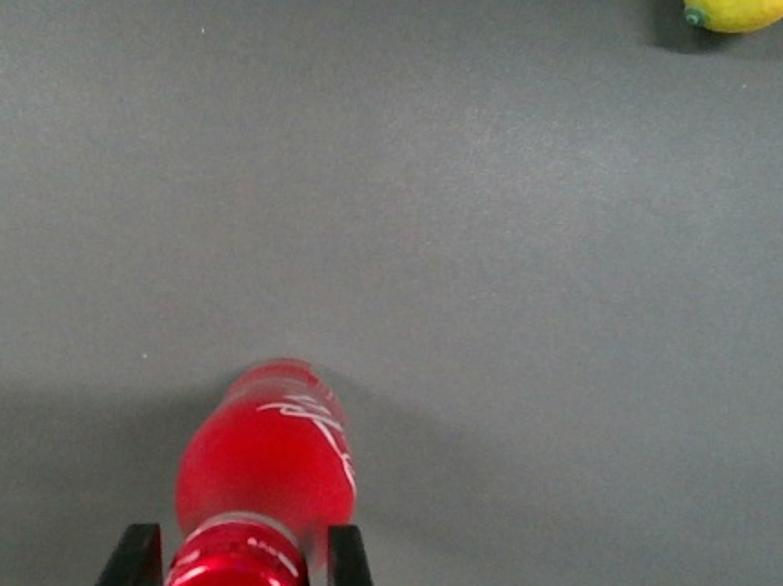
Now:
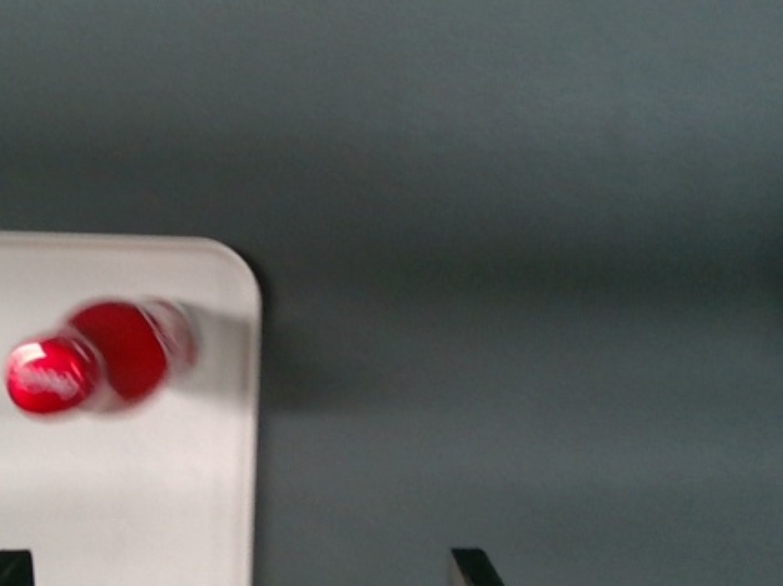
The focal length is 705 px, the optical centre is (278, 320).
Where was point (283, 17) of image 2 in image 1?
out of view
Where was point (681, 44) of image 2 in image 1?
out of view
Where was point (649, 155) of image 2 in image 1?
out of view
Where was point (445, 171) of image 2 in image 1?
out of view
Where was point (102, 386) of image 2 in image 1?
moved
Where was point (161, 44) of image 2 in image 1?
out of view
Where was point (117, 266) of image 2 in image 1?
out of view
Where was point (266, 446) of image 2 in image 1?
out of view
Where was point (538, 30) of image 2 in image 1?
out of view
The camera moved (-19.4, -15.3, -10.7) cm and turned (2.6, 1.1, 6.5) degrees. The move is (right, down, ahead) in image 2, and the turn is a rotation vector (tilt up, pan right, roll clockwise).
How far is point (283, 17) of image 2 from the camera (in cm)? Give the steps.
In image 1: out of view, so can't triangulate
Depth by eye: about 40.2 cm
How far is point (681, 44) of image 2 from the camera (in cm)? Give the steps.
In image 1: out of view, so can't triangulate
Depth by eye: about 40.1 cm
